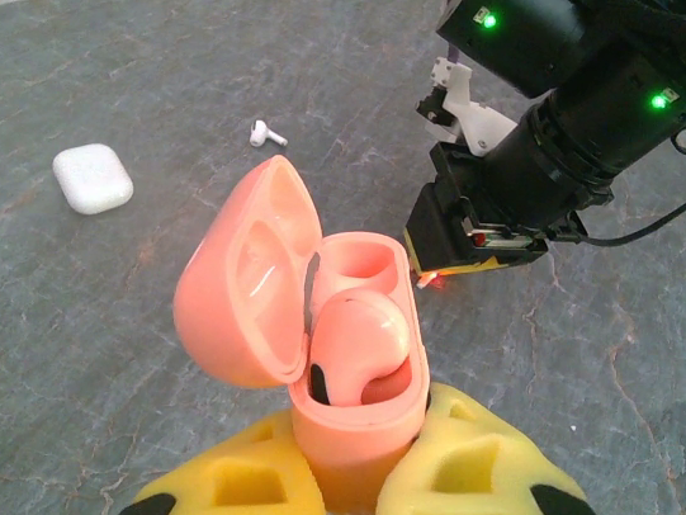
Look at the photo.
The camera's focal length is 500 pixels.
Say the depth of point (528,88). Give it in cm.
~23.5cm
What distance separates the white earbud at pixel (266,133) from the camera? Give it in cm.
~42.6cm
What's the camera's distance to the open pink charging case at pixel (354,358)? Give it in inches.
~2.9in
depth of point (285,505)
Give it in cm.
~6.2cm
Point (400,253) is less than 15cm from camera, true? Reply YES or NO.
YES
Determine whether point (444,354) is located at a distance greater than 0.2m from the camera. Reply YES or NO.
YES
